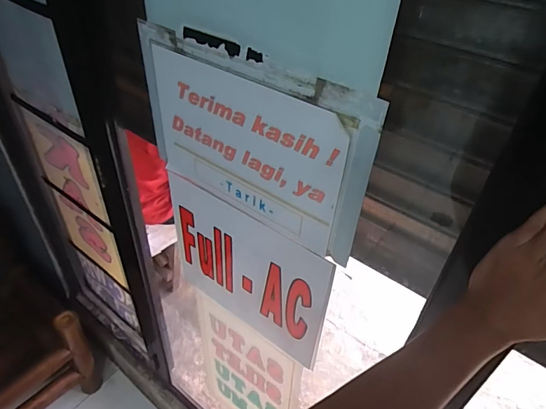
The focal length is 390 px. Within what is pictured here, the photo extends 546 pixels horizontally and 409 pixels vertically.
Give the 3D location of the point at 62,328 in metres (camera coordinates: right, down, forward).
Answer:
(-0.675, 0.396, 1.253)

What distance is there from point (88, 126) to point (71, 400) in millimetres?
1125

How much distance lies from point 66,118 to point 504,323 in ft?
3.10

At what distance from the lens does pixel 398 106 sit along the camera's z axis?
0.52m

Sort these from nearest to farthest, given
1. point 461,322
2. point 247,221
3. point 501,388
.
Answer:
1. point 461,322
2. point 247,221
3. point 501,388

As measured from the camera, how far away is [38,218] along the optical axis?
1392 mm

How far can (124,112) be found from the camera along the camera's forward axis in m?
0.90

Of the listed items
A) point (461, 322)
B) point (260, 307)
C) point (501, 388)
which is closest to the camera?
point (461, 322)

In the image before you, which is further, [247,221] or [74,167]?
[74,167]

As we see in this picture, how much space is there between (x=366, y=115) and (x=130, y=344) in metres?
1.37

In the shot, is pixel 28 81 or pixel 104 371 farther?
pixel 104 371

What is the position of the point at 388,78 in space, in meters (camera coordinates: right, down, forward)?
(0.149, -0.163, 0.504)

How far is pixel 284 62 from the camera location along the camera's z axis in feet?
1.44

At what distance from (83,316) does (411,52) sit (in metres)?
1.59

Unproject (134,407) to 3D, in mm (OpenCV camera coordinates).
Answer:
(-545, 800, 1538)

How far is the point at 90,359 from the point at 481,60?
1486 mm

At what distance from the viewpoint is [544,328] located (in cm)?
33.1

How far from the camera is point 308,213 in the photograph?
52.3 centimetres

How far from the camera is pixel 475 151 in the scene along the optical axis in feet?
1.56

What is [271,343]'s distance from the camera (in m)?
0.78

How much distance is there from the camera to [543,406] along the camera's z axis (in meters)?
1.49

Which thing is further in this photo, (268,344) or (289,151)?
(268,344)

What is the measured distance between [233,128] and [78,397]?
4.542 ft
